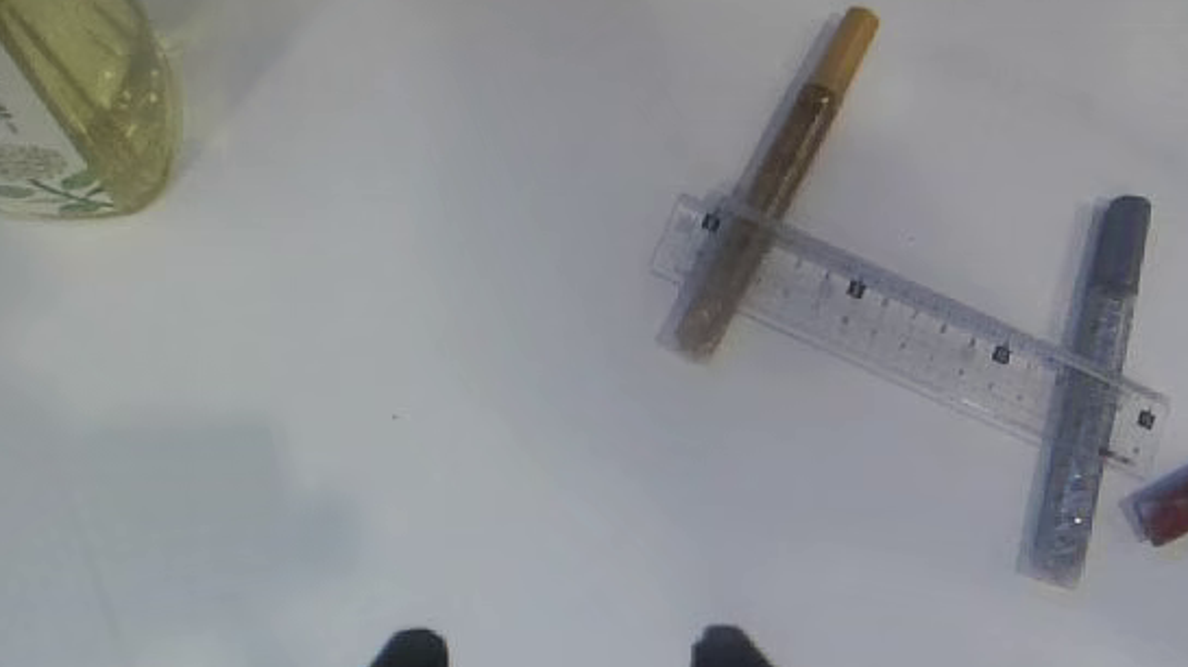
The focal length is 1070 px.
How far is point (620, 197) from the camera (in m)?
0.345
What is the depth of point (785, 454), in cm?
33.7
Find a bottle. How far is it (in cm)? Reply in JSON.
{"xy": [9, 62], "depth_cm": 23.1}
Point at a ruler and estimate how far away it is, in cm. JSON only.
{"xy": [818, 293], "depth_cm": 34.4}
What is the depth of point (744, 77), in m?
0.356
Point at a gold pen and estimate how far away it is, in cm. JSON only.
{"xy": [774, 184], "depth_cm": 34.3}
